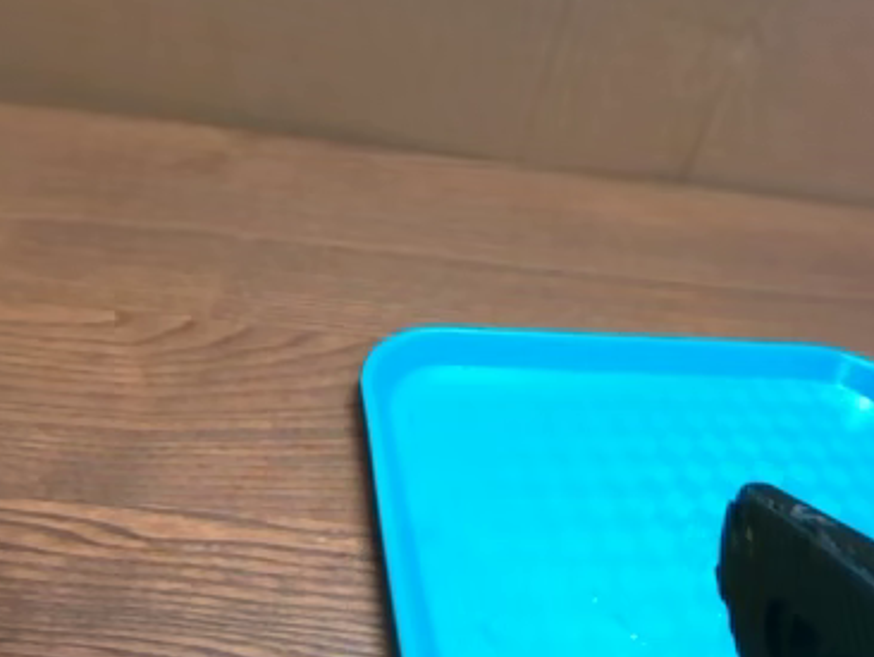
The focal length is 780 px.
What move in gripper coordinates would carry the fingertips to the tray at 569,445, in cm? right 10.1cm; down 16.4cm; forward 20.5cm
